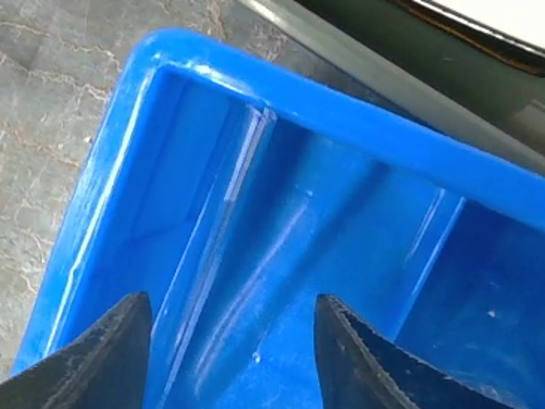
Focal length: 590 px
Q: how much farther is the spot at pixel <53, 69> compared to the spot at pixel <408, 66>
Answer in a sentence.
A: Along the optical axis, the spot at pixel <53, 69> lies beyond the spot at pixel <408, 66> by 0.034 metres.
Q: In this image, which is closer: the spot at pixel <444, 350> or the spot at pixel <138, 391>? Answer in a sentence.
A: Comparing the spot at pixel <444, 350> and the spot at pixel <138, 391>, the smaller distance from the camera belongs to the spot at pixel <138, 391>.
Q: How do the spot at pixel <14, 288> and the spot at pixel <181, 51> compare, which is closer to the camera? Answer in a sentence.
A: Of the spot at pixel <14, 288> and the spot at pixel <181, 51>, the one in front from the camera's view is the spot at pixel <181, 51>.
